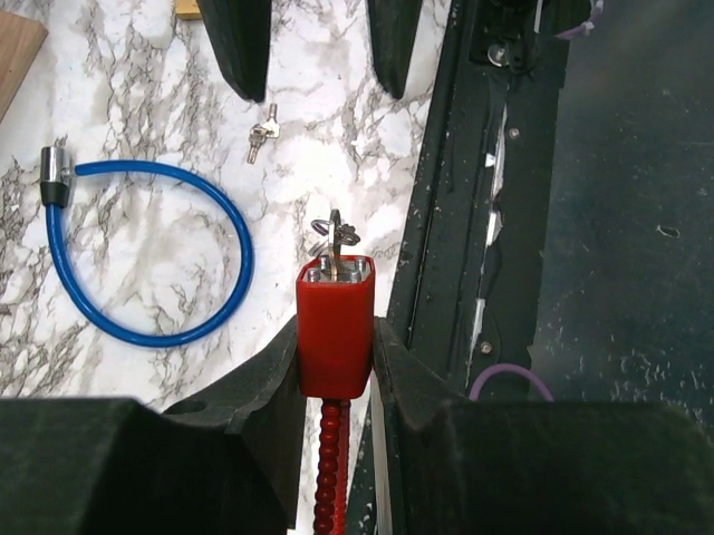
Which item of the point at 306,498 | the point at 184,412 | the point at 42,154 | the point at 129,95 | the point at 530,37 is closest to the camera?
the point at 184,412

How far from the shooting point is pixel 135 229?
1.470 feet

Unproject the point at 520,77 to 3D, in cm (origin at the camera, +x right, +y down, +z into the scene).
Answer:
(18.6, -22.6, 50.2)

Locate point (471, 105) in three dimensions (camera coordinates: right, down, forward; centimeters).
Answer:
(12.6, -19.0, 49.4)

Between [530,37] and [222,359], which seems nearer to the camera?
[222,359]

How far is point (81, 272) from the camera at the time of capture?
0.437m

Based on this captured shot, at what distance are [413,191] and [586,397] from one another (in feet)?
0.899

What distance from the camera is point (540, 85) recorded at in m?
0.501

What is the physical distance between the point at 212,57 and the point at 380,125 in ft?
0.679

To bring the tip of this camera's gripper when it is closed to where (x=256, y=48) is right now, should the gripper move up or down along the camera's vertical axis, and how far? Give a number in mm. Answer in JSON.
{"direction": "up", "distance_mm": 67}

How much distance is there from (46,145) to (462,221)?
0.452 meters

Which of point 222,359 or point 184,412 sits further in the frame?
point 222,359

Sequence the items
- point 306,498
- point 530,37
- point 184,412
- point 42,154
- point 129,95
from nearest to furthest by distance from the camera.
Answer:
point 184,412, point 306,498, point 42,154, point 129,95, point 530,37

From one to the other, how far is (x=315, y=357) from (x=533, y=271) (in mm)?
400

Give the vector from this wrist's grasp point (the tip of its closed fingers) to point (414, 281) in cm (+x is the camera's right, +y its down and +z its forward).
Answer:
(6.3, -1.0, 30.4)

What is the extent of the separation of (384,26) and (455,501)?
8.5 centimetres

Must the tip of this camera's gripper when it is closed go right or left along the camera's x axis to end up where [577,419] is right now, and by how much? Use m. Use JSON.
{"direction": "right", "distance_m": 0.023}

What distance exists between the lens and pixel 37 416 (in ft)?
0.110

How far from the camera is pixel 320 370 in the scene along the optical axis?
0.353 ft

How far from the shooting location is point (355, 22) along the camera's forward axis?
509 mm

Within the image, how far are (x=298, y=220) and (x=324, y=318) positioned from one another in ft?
1.194

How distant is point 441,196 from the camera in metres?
0.471

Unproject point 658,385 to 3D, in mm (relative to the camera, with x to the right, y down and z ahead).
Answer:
(303, 114, 439)

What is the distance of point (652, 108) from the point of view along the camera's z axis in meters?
0.501

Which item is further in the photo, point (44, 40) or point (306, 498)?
point (44, 40)

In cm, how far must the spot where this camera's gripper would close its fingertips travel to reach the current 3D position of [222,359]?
31.2

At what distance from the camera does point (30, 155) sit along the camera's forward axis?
1.507ft
